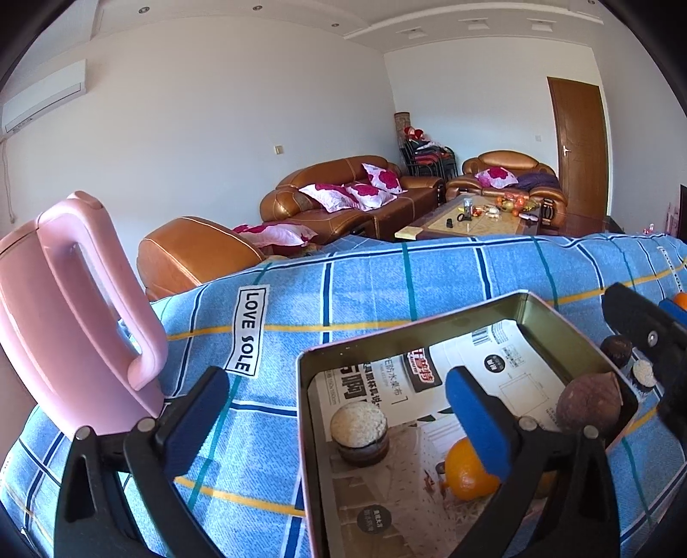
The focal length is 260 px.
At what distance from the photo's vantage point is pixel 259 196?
2255 mm

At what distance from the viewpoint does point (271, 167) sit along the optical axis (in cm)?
225.8

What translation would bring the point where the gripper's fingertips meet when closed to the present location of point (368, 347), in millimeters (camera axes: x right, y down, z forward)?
(24, 4, 55)

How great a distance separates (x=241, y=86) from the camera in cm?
177.3

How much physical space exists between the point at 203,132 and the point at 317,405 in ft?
7.725

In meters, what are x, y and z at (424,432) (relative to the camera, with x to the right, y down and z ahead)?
(0.058, 0.092, 0.149)

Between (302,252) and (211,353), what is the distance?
3.670 feet

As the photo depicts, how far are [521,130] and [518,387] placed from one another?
162.73 inches

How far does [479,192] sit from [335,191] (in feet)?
5.748

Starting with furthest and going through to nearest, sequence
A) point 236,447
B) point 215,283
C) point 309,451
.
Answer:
point 215,283, point 236,447, point 309,451

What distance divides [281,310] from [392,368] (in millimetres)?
118

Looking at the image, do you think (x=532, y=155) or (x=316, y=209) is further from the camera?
(x=532, y=155)

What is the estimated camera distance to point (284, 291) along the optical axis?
25.6 cm

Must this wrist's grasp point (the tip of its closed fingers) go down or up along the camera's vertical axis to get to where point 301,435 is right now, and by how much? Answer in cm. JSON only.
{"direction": "down", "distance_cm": 3.6}

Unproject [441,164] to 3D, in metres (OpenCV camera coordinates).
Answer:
(1.450, -1.776, 3.093)

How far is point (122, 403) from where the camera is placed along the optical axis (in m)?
0.158

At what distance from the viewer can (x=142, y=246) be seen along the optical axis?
1012mm

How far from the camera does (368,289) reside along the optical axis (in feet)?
0.795

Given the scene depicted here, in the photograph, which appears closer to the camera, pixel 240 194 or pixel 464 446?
pixel 464 446

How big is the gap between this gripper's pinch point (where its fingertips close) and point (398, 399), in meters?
0.076

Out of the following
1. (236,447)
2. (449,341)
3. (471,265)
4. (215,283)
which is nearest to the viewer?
(236,447)

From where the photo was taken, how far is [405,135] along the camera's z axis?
327.1cm

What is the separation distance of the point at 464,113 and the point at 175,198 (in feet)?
12.732

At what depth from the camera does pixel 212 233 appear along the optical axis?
3.019 ft

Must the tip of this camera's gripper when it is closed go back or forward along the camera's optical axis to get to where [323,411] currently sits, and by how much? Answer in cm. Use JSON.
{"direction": "forward", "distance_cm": 4.5}

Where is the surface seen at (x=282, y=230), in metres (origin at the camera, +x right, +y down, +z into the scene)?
(-0.268, -0.320, 1.289)

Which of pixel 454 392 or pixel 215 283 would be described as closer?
pixel 454 392
